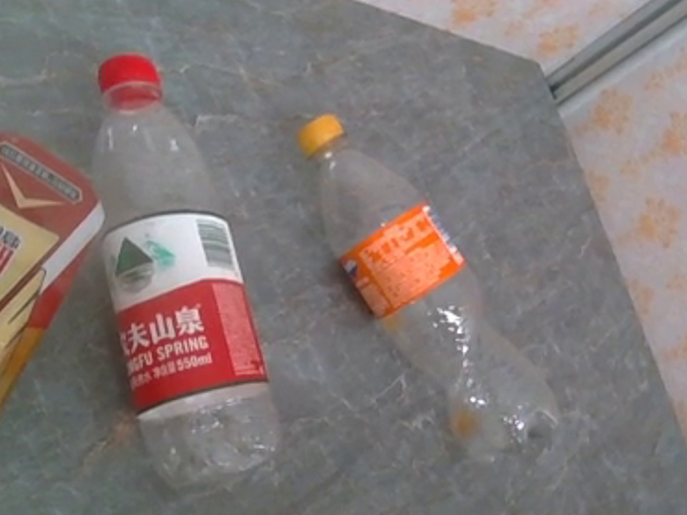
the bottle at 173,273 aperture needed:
63 mm.
